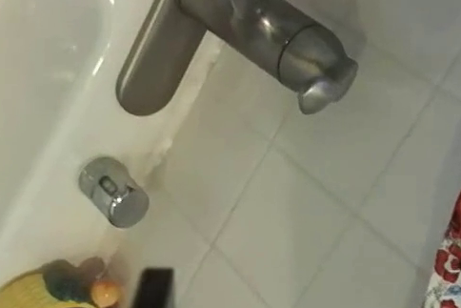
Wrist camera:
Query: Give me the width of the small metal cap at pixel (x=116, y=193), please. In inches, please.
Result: Roughly 1.7 in
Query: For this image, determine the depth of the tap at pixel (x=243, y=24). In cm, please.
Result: Roughly 51.1 cm
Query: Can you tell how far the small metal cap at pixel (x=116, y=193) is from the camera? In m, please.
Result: Roughly 0.626 m
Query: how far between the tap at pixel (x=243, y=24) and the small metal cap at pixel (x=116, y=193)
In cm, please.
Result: Roughly 20.0 cm
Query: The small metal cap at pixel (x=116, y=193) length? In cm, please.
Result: Roughly 7.6 cm
